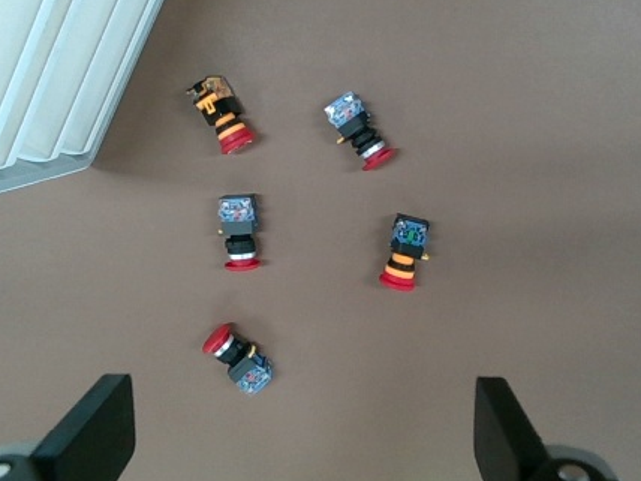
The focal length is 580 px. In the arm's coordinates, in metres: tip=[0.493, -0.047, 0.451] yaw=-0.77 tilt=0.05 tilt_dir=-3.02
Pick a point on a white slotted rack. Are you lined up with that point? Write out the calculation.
White slotted rack: at (23, 6)
Going straight down, the gripper lands at: (345, 193)
Error right in the image ≈ -0.207 m
Error up in the image ≈ 0.159 m
Image right, in the arm's axes = (cos(yaw), sin(yaw)) = (cos(-0.77), sin(-0.77)) = (0.718, -0.696)
Image up, in the arm's axes = (-sin(yaw), cos(yaw)) = (0.696, 0.718)
Move = error right · image right + error up · image up = -0.207 · (0.718, -0.696) + 0.159 · (0.696, 0.718) = (-0.038, 0.258) m
New position = tip + move = (0.493, -0.047) + (-0.038, 0.258) = (0.455, 0.211) m
Length of the move = √((-0.038)² + 0.258²) = 0.261 m
Lined up (within 0.02 m)? 0.261 ≥ 0.02, so no
